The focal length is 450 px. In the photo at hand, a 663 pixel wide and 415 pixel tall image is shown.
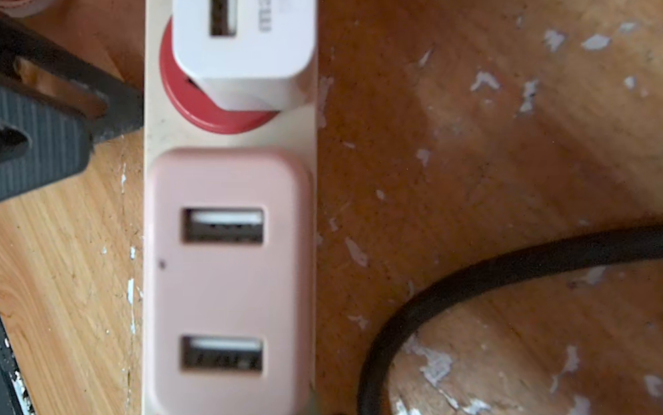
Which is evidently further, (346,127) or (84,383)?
(84,383)

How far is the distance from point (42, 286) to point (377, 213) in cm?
19.2

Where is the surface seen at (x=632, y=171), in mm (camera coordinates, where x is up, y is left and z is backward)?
(8, -65, -112)

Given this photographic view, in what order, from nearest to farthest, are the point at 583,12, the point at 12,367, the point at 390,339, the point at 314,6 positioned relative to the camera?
the point at 314,6
the point at 583,12
the point at 390,339
the point at 12,367

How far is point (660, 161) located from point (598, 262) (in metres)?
0.024

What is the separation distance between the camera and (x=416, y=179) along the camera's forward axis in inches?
5.18

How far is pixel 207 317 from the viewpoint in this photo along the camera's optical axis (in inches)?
2.58

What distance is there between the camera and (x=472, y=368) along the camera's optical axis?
12.9 cm

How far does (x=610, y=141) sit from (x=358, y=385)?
0.296ft

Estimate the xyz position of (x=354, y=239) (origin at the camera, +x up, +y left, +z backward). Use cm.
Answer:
(-0.9, -0.6, -14.1)

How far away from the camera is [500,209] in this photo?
0.123 metres

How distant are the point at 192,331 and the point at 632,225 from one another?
99 millimetres

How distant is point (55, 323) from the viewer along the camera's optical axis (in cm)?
21.8

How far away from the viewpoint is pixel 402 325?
0.135 metres

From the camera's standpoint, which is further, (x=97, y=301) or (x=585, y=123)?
(x=97, y=301)

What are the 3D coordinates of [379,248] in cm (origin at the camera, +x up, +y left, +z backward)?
(-1.1, -1.3, -13.7)

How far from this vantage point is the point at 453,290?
0.418ft

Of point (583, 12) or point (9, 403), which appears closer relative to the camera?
point (583, 12)

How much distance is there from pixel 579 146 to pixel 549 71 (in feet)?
0.059

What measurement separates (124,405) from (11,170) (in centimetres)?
12.5

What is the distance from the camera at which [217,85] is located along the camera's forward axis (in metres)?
0.068

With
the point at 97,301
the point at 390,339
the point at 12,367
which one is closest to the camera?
the point at 390,339

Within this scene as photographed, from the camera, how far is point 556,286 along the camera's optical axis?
0.391ft
